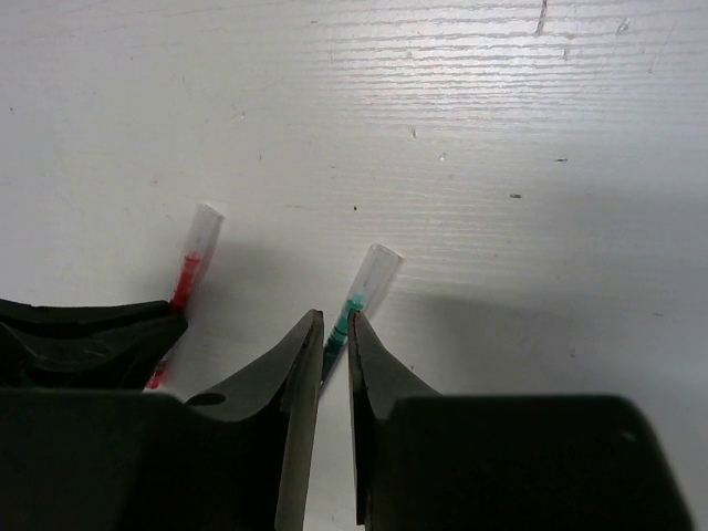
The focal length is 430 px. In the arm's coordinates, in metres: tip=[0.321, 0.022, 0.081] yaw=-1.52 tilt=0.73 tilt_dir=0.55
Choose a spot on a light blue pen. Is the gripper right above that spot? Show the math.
Light blue pen: at (379, 266)
Spot straight below the gripper: (397, 273)
Offset right in the image: about -0.009 m
Offset up in the image: about 0.002 m
Image right, in the arm's axes = (cos(yaw), sin(yaw)) = (cos(-1.52), sin(-1.52)) = (0.051, -0.999)
Image up, in the arm's axes = (-sin(yaw), cos(yaw)) = (0.999, 0.051)
Move = offset right * image right + offset up * image up = -0.009 * (0.051, -0.999) + 0.002 * (0.999, 0.051) = (0.002, 0.009) m
New position = tip + move = (0.321, 0.022) + (0.002, 0.009) = (0.323, 0.031) m
Distance to move = sqrt(0.002^2 + 0.009^2) = 0.009 m
Lined up (within 0.02 m)? 0.009 < 0.02, so yes
